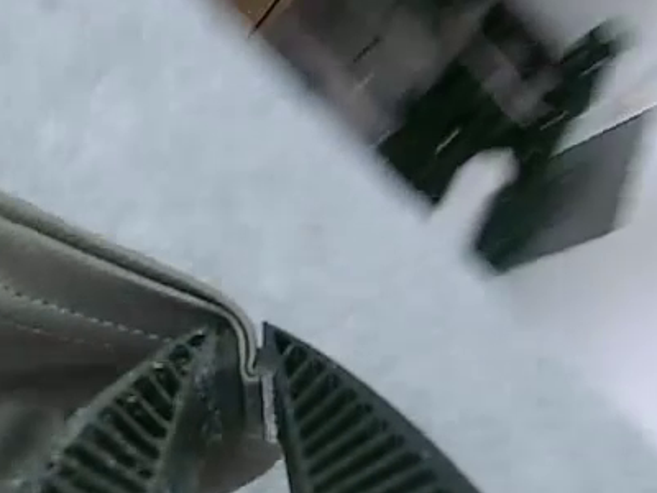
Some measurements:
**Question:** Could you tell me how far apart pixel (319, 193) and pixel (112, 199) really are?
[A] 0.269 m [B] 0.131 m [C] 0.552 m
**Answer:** [B]

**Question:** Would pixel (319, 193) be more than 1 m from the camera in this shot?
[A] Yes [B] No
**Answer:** [B]

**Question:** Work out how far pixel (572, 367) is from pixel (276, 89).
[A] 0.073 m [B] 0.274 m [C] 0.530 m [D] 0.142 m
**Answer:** [B]

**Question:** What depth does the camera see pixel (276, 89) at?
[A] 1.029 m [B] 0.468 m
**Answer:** [B]

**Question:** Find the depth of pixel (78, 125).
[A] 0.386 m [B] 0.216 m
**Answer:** [A]

